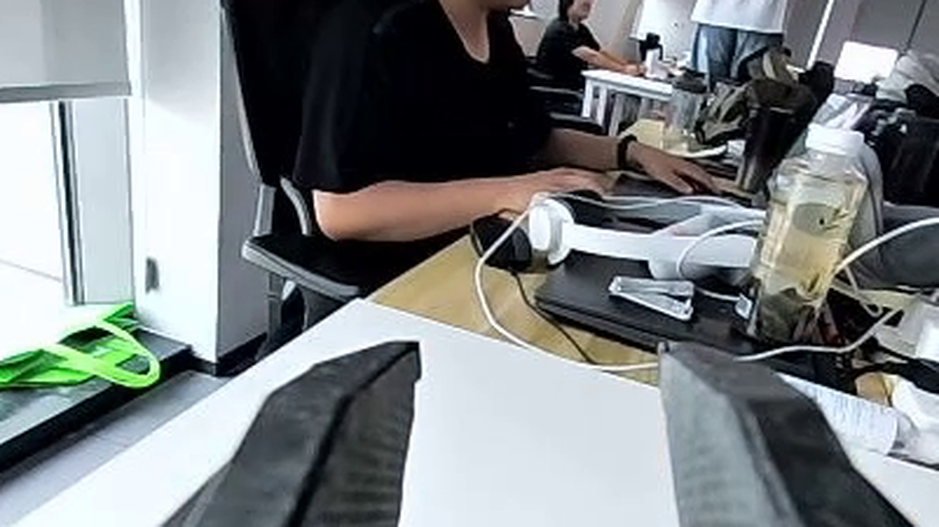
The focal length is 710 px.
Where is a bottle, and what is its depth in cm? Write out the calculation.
Pixel: (818, 188)
Edge pixels: (768, 340), (839, 129)
Span in pixels = √((839 - 768)² + (340 - 129)²) = 223 px
Actual span ≈ 17.8 cm
Depth = focal length · actual span / span in pixels = 710 · 17.8 / 223 = 56.7 cm
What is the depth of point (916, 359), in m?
0.618
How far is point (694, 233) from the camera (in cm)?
71.1
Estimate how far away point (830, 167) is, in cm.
56.1
